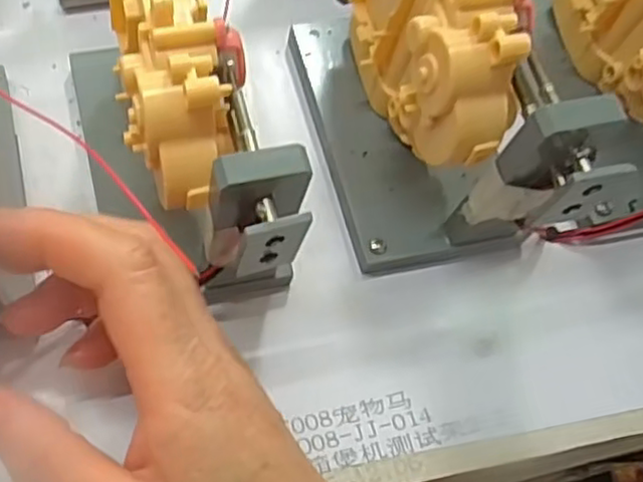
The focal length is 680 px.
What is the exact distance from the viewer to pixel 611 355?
0.293 m

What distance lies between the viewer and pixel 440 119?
0.835ft

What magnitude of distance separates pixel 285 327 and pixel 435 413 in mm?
65

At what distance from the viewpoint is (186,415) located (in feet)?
0.559

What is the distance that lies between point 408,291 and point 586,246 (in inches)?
3.19

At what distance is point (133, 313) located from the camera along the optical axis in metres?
0.171

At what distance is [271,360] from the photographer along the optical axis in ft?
0.851

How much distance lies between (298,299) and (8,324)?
0.376ft

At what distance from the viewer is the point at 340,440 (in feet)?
0.823

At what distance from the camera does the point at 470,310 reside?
0.285 metres

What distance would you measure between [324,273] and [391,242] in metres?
0.029

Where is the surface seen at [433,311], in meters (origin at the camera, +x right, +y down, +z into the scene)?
(0.042, 0.030, 0.281)

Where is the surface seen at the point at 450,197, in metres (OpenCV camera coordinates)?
(0.049, -0.015, 0.294)

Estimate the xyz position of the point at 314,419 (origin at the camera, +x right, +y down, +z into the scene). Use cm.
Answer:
(-0.3, 6.7, 25.2)

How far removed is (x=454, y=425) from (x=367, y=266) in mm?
69

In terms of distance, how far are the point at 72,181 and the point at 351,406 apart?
0.146 metres

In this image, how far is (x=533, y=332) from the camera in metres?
0.288

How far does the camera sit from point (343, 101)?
31.1cm
